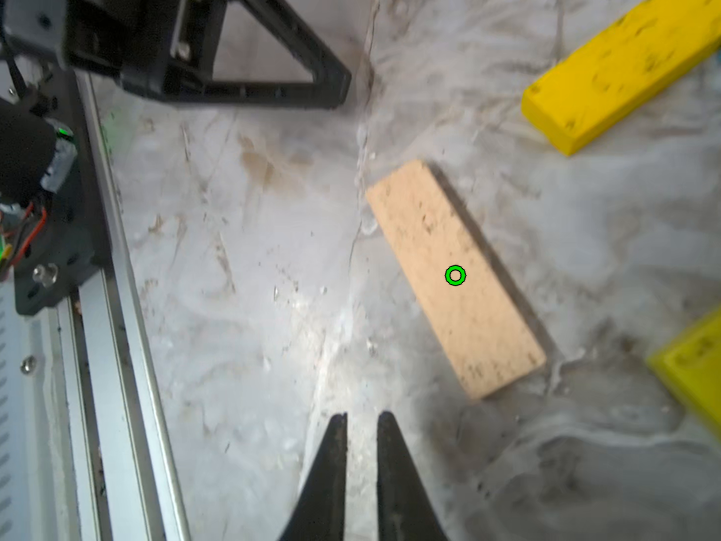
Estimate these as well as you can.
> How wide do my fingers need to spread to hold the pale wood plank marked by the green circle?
2.9 centimetres.
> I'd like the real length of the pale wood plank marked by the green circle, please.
8.8 centimetres.
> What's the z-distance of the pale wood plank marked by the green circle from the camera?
12.7 centimetres.
